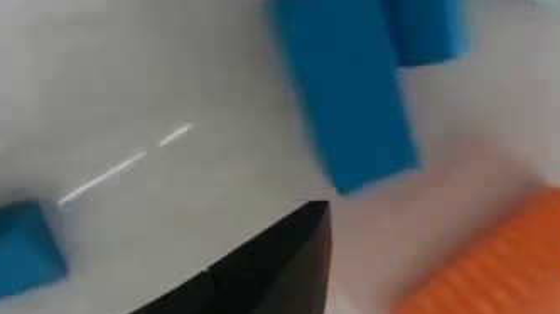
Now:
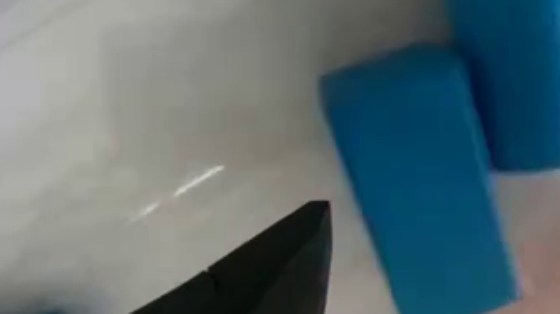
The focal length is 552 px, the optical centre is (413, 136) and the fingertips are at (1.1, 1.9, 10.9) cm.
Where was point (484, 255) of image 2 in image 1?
[401, 128]
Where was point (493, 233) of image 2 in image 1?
[401, 115]
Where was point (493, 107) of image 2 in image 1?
[400, 17]
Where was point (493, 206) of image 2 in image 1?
[400, 94]
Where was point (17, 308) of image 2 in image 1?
out of view
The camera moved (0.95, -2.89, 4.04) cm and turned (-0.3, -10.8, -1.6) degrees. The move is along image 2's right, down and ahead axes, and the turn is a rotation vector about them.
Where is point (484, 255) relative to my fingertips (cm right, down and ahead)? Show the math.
Same point in image 1: (401, 128)
Lens distortion: small
With the camera's turn undone = (401, 128) rotated by (0.3, 10.8, 1.6) degrees = (506, 126)
Shift in y = 126 - 255 = -129 px
Pixels from centre = 126 - 136 = -10 px
Depth = (focal length × move down - pixels from centre × move ahead) / shift = (552 × (-2.89) - (-10) × 4.04) / (-129) = (-1595.28 - (-40.4)) / (-129) = -1554.88 / (-129) = 12.1 cm
Right of the camera = (x - centre x) × depth / focal length = (484 - 413) × 12.1 / 552 = 1.6 cm
Down from the camera = (y - centre y) × depth / focal length = (255 - 136) × 12.1 / 552 = 2.6 cm
Offset = (right, down, depth) - fingertips = (1.6, 2.6, 12.1) - (1.1, 1.9, 10.9) = (0.5, 0.7, 1.2) cm
Between the fingers? maybe
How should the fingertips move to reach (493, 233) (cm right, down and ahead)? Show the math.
Same point in image 1: (401, 115)
Lens distortion: small
With the camera's turn undone = (401, 115) rotated by (0.3, 10.8, 1.6) degrees = (507, 113)
Shift in y = 113 - 233 = -120 px
Pixels from centre = 113 - 136 = -23 px
Depth = (focal length × move down - pixels from centre × move ahead) / shift = (552 × (-2.89) - (-23) × 4.04) / (-120) = (-1595.28 - (-92.92)) / (-120) = -1502.36 / (-120) = 12.5 cm
Right of the camera = (x - centre x) × depth / focal length = (493 - 413) × 12.5 / 552 = 1.8 cm
Down from the camera = (y - centre y) × depth / focal length = (233 - 136) × 12.5 / 552 = 2.2 cm
Offset = (right, down, depth) - fingertips = (1.8, 2.2, 12.5) - (1.1, 1.9, 10.9) = (0.7, 0.3, 1.6) cm
Between the fingers? maybe
